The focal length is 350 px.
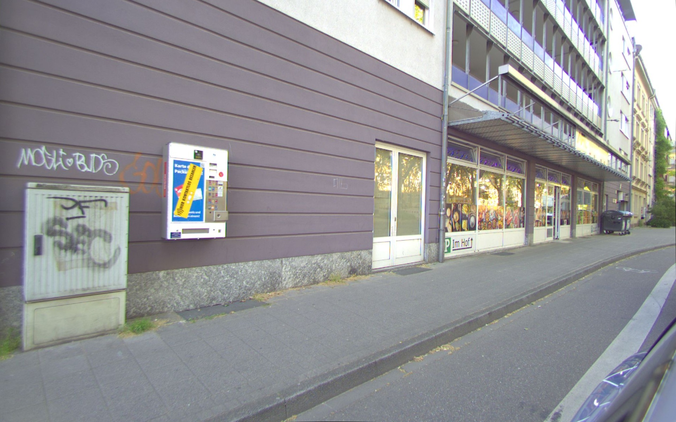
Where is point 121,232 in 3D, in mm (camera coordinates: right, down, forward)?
(-2077, 239, 3423)

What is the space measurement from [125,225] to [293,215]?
2.24 m

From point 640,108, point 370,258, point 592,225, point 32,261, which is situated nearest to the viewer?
point 32,261

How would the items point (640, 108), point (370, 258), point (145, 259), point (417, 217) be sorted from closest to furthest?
point (145, 259) < point (370, 258) < point (417, 217) < point (640, 108)

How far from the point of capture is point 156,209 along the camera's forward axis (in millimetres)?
3942

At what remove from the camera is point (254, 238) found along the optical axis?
15.8ft

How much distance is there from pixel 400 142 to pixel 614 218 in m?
20.4

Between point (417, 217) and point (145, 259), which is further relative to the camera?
point (417, 217)

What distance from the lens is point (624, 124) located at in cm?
2643

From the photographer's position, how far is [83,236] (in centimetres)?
321

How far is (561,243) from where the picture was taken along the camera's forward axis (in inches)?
512

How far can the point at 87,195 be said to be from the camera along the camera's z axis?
3229 mm

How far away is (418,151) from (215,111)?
4709 millimetres

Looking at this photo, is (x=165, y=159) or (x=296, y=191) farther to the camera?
(x=296, y=191)

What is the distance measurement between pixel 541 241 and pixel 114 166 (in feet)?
46.4

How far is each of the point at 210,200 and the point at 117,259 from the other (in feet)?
3.60

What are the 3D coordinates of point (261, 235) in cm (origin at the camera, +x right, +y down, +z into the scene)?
(-101, 39, 490)

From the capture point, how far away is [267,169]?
4.92 meters

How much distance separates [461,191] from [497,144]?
1521 cm

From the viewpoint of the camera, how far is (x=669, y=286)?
7078 mm

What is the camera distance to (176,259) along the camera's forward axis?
409 centimetres

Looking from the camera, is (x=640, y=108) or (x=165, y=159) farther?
(x=640, y=108)

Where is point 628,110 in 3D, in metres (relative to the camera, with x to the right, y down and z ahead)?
(22.95, -7.24, 27.14)
